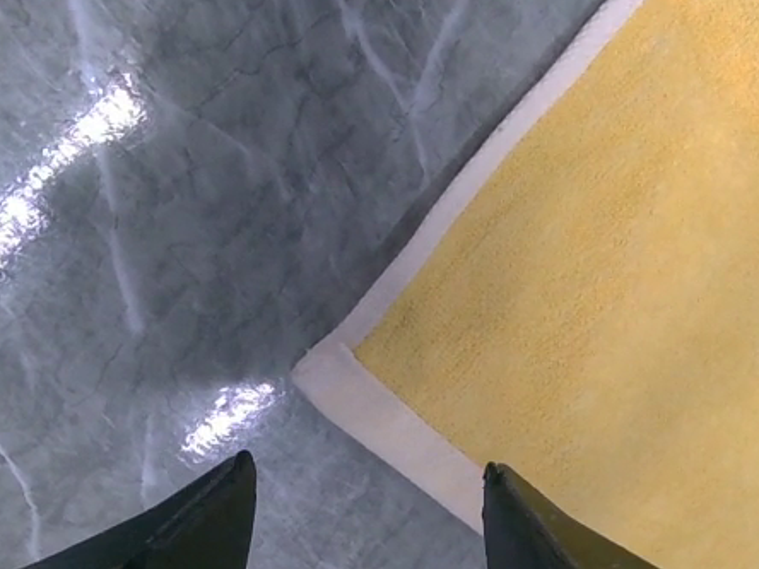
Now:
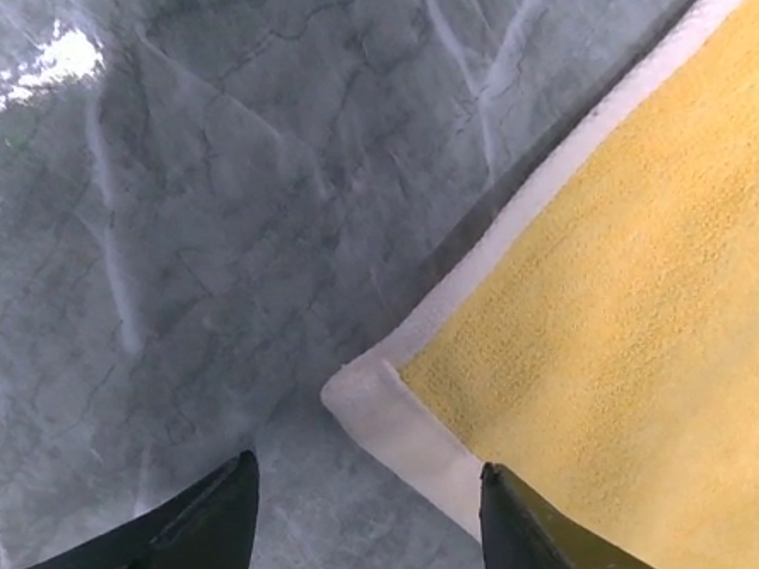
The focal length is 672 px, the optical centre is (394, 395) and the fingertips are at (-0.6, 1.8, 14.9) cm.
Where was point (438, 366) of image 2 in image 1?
[389, 347]
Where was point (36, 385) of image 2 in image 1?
[59, 360]
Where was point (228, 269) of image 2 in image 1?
[211, 260]
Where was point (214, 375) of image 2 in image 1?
[204, 350]
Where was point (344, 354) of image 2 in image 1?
[312, 332]
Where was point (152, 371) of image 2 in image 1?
[153, 348]
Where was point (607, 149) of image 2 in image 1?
[515, 157]
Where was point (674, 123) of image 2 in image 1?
[572, 133]
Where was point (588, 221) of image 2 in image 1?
[507, 218]
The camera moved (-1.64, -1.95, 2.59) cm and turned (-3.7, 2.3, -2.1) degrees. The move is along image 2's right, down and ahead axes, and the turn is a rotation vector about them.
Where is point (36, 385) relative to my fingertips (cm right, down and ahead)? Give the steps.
In image 1: (59, 360)
Lens distortion: small
With the camera's turn undone = (59, 360) rotated by (3.7, -2.3, 2.1) degrees = (25, 302)
Shift in y = 302 - 385 = -83 px
Pixels from centre = 302 - 395 = -93 px
Depth = (focal length * move down - pixels from centre * move ahead) / shift = (672 * (-1.95) - (-93) * 2.59) / (-83) = (-1310.4 - (-240.87)) / (-83) = -1069.53 / (-83) = 12.9 cm
Right of the camera = (x - centre x) * depth / focal length = (36 - 394) * 12.9 / 672 = -6.9 cm
Down from the camera = (y - centre y) * depth / focal length = (385 - 395) * 12.9 / 672 = -0.2 cm
Offset = (right, down, depth) - fingertips = (-6.9, -0.2, 12.9) - (-0.6, 1.8, 14.9) = (-6.3, -2.0, -2.0) cm
Would the fingertips close on that exact spot? no
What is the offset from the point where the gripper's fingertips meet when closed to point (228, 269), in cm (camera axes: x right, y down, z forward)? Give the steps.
In image 1: (211, 260)
Lens distortion: small
With the camera's turn undone = (211, 260) rotated by (3.7, -2.3, 2.1) degrees = (185, 205)
Shift in y = 205 - 269 = -64 px
Pixels from centre = 205 - 395 = -190 px
Depth = (focal length * move down - pixels from centre * move ahead) / shift = (672 * (-1.95) - (-190) * 2.59) / (-64) = (-1310.4 - (-492.1)) / (-64) = -818.3 / (-64) = 12.8 cm
Right of the camera = (x - centre x) * depth / focal length = (228 - 394) * 12.8 / 672 = -3.2 cm
Down from the camera = (y - centre y) * depth / focal length = (269 - 395) * 12.8 / 672 = -2.4 cm
Offset = (right, down, depth) - fingertips = (-3.2, -2.4, 12.8) - (-0.6, 1.8, 14.9) = (-2.6, -4.2, -2.1) cm
Would the fingertips close on that exact spot? no
